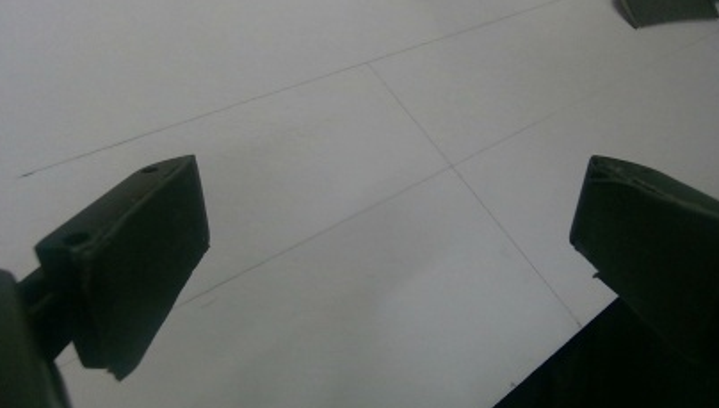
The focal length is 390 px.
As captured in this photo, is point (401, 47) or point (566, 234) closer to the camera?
point (566, 234)

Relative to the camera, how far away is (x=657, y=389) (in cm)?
17.6

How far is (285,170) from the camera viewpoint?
207mm

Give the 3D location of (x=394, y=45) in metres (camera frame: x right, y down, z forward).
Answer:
(0.024, -0.111, 0.271)

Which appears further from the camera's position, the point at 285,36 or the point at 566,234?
the point at 285,36

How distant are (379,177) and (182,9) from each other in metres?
0.173

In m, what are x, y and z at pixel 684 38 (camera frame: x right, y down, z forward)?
(0.287, -0.146, 0.336)

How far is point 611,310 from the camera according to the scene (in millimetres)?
197

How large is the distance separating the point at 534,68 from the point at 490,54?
3.5cm

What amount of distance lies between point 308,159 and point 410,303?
94 mm

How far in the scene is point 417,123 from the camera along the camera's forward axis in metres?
0.239

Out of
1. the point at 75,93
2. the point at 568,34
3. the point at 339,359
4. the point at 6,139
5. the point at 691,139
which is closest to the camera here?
the point at 339,359

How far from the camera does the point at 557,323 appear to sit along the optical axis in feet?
0.624

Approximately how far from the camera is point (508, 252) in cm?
20.5

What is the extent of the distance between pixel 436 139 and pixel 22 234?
8.30 inches

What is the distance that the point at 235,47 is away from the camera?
0.245m

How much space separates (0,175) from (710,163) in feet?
1.379

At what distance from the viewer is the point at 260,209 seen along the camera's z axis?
19.3cm

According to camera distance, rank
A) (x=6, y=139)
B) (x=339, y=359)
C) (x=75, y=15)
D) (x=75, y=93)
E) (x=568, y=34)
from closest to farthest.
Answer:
(x=339, y=359), (x=6, y=139), (x=75, y=93), (x=75, y=15), (x=568, y=34)

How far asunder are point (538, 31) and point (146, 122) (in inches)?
11.44

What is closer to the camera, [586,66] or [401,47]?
[401,47]

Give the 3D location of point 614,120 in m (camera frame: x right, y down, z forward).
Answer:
(0.181, -0.059, 0.270)

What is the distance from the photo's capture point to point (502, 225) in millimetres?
213
